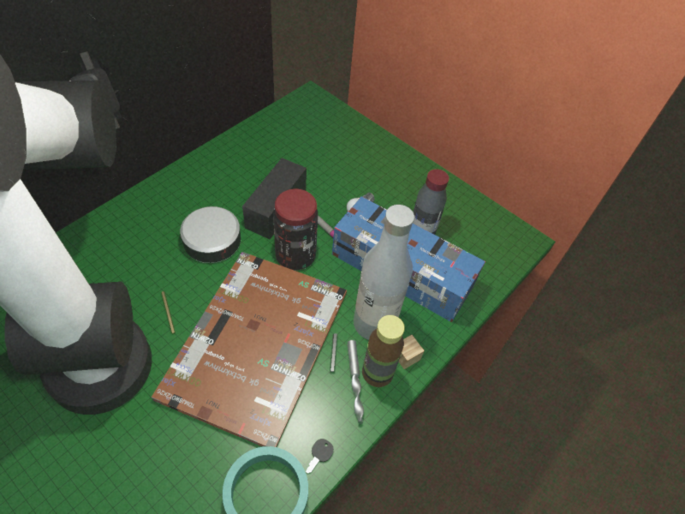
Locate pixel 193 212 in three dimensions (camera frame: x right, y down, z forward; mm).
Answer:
(-220, -65, 822)

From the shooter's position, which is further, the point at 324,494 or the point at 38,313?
the point at 324,494

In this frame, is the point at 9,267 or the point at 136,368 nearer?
the point at 9,267

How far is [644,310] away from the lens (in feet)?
5.76

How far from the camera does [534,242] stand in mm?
879

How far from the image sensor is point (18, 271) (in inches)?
17.88

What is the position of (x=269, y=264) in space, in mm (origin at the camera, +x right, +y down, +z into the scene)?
(-107, 11, 808)

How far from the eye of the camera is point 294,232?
73.8 cm

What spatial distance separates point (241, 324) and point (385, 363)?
0.21m

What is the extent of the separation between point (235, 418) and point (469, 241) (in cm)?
44.4

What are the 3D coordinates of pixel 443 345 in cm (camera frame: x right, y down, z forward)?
(13.9, 12.2, 76.2)

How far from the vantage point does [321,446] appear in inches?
26.24

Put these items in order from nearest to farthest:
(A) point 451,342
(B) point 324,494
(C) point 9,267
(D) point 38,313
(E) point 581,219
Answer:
(C) point 9,267
(D) point 38,313
(B) point 324,494
(A) point 451,342
(E) point 581,219

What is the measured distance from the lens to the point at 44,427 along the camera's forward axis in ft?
2.17

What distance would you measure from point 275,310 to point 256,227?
0.475 ft

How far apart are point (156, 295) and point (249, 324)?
143mm

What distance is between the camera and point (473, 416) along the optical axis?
4.960 feet

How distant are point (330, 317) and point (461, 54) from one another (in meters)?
0.53

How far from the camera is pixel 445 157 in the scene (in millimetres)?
1140

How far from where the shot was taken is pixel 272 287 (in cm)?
78.5

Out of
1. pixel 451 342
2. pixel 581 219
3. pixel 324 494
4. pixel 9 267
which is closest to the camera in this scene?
pixel 9 267

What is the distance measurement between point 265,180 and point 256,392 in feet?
1.06

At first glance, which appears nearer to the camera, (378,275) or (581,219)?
(378,275)
